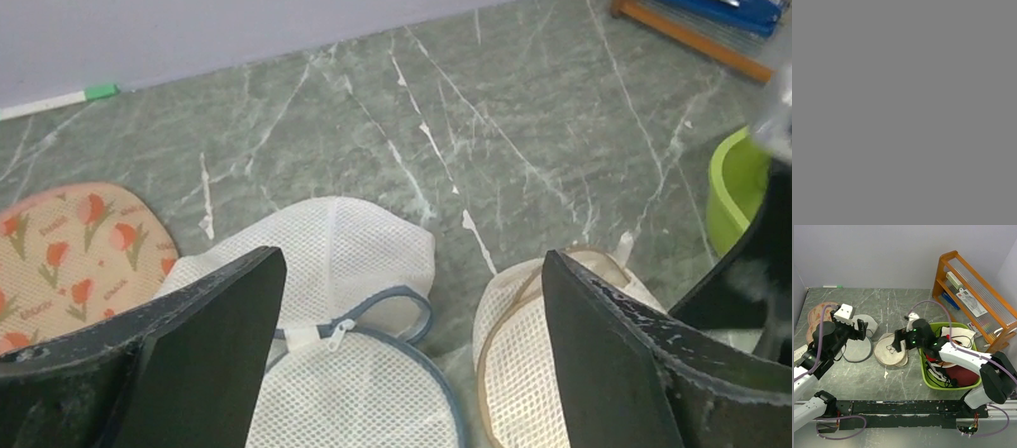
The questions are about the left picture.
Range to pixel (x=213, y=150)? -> 21.9 in
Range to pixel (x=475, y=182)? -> 20.3 in
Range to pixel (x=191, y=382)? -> 3.9 in
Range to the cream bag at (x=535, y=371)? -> 15.1 in
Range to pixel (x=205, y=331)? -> 4.1 in
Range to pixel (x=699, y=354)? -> 3.0 in
